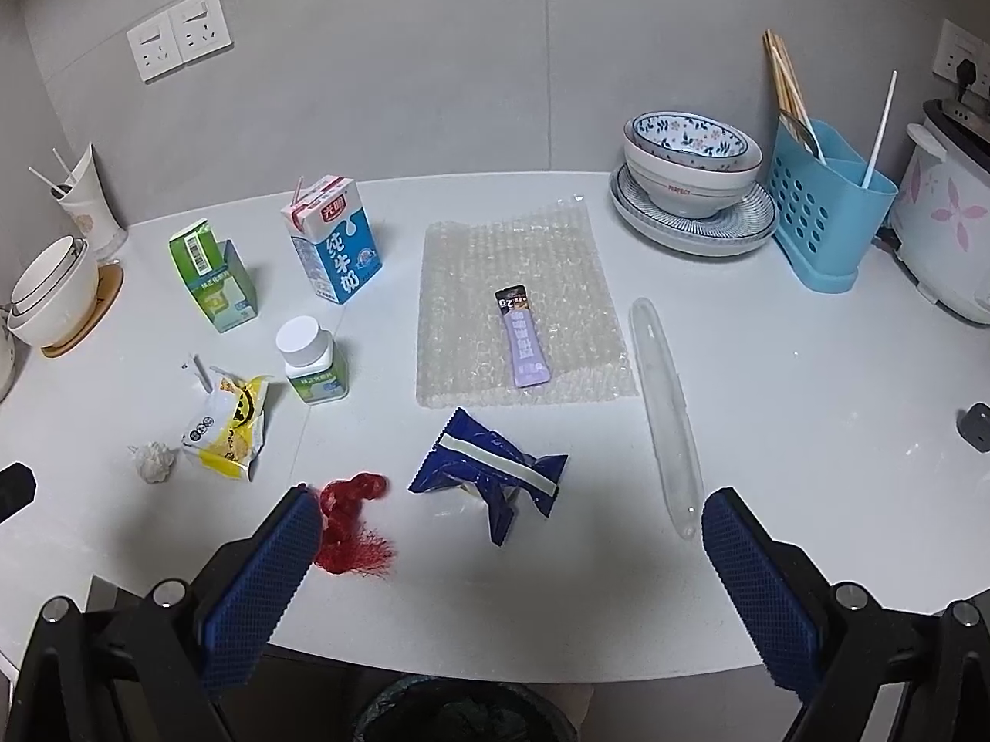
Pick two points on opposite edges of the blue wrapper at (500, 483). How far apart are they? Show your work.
Physical size ~ 9.1 cm
Edge pixels: (431, 447), (551, 510)
Size in the image = sqrt((551 - 431)**2 + (510 - 447)**2) = 136 px
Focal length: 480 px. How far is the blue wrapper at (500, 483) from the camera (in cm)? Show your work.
Distance = focal length * physical size / size in the image = 480 * 9.1 / 136 = 32.1 cm
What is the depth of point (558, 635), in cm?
25.8
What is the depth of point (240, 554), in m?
0.074
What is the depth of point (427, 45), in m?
0.436
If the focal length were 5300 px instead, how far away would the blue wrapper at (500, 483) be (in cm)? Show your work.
Distance = focal length * physical size / size in the image = 5300 * 9.1 / 136 = 354.6 cm
